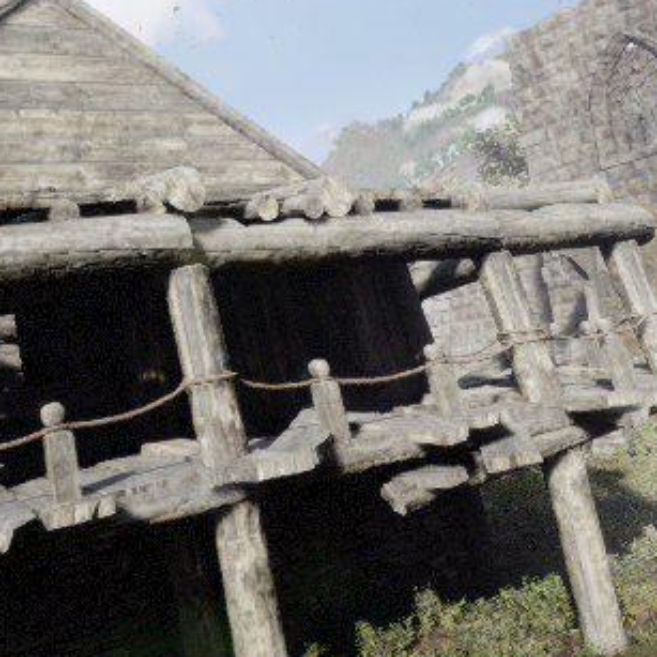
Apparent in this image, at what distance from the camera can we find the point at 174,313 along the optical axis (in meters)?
6.03

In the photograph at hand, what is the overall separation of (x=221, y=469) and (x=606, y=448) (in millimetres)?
15066

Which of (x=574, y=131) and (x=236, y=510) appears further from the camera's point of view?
(x=574, y=131)

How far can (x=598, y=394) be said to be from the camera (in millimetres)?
8034

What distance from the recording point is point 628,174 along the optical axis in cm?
1959

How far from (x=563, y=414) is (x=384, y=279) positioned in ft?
10.9

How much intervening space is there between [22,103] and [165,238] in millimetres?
3650

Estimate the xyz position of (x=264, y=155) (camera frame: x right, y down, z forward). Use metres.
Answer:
(-0.97, -2.45, 9.77)

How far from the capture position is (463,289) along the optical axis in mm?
24465

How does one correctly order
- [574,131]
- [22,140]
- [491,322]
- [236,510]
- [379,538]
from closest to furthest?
[236,510]
[22,140]
[379,538]
[574,131]
[491,322]

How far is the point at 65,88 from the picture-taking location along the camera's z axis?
8.24m

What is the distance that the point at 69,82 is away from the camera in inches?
326

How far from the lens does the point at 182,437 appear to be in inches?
318

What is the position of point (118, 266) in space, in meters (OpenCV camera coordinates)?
(-1.81, -0.53, 5.66)

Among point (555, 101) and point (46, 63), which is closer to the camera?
point (46, 63)

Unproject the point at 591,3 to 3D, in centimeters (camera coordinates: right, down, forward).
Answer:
(663, -851, 1984)

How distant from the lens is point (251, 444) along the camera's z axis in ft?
25.1

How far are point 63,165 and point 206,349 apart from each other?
12.6ft

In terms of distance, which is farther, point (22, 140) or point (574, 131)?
point (574, 131)

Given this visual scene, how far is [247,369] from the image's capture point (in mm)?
8850

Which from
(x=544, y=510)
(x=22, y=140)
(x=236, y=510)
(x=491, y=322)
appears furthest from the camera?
(x=491, y=322)

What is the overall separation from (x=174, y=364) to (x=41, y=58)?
201 inches

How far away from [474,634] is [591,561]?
5.82 ft
